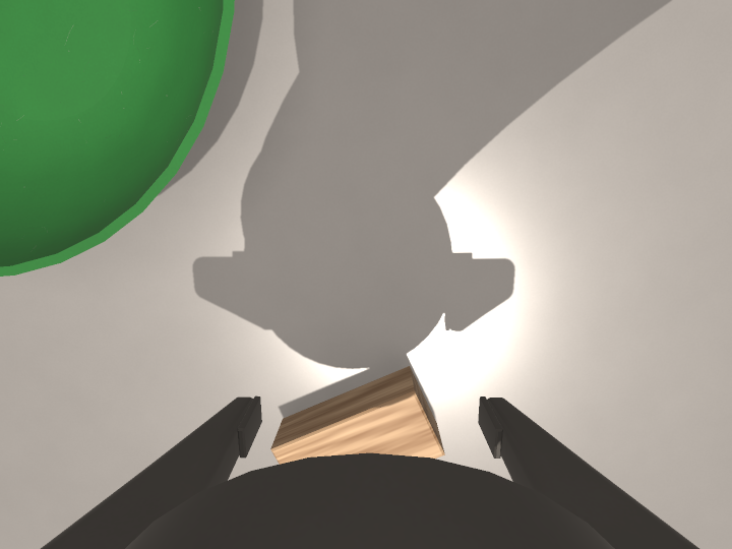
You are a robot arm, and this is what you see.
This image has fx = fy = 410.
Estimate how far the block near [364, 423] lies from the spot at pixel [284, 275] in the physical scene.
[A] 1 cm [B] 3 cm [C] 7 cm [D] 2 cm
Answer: [C] 7 cm
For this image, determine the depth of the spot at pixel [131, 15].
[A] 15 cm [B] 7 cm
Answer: [A] 15 cm
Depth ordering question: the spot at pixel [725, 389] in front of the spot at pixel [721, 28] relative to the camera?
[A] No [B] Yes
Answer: [A] No
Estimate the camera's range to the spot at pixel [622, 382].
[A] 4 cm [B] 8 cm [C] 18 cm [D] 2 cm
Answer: [C] 18 cm
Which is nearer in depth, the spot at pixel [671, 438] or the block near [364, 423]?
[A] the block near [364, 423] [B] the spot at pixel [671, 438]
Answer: [A] the block near [364, 423]
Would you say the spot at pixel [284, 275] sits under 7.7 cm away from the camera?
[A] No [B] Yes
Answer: [A] No
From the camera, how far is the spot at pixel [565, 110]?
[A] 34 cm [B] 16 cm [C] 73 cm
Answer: [B] 16 cm
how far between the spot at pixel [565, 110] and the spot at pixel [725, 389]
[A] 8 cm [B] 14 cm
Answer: [B] 14 cm
